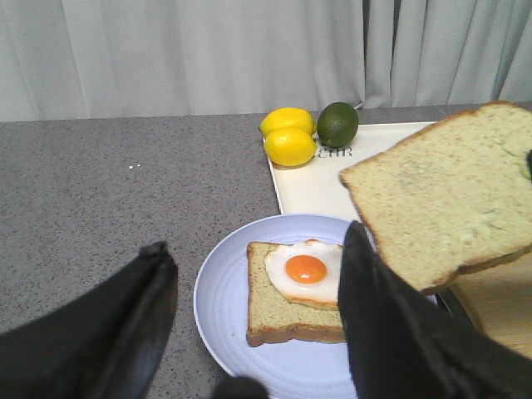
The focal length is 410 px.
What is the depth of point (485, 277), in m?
0.416
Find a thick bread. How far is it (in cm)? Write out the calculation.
Location: (442, 199)
Edges: (427, 128), (496, 264)
Apparent size = sqrt((496 - 427)^2 + (264 - 128)^2) = 153 px
Actual size ≈ 10.7 cm
Depth = focal length * actual size / apparent size = 410 * 10.7 / 153 = 28.7 cm
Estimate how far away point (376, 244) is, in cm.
26.8
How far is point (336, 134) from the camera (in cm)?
63.7
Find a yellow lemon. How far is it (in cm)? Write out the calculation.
Location: (288, 145)
Edges: (264, 146), (316, 146)
Apparent size = 316 - 264 = 52 px
Actual size ≈ 7.7 cm
Depth = focal length * actual size / apparent size = 410 * 7.7 / 52 = 60.7 cm
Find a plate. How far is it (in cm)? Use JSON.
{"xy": [296, 369], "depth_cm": 34.8}
